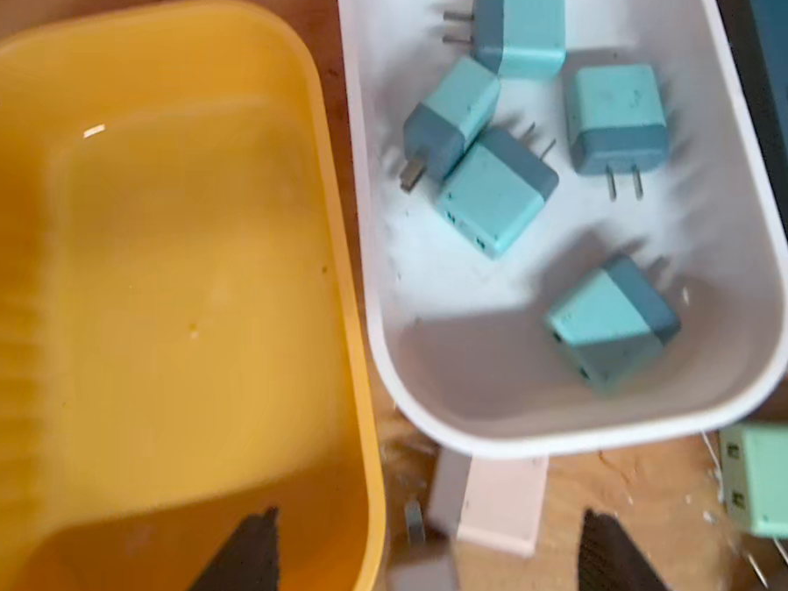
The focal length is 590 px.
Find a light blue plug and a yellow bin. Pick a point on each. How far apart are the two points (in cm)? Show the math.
Light blue plug: pixel (500, 187), depth ~ 26.9 cm
Yellow bin: pixel (138, 373), depth ~ 27.5 cm
Gap across the image ~ 18.7 cm
Depth gap = 27.5 - 26.9 = 0.6 cm
Straight-line distance = sqrt(gap across the image**2 + depth gap**2) = sqrt(18.7**2 + 0.6**2) = 18.7 cm
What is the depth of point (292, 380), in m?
0.273
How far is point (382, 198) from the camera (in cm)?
28.9
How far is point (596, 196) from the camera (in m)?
0.297
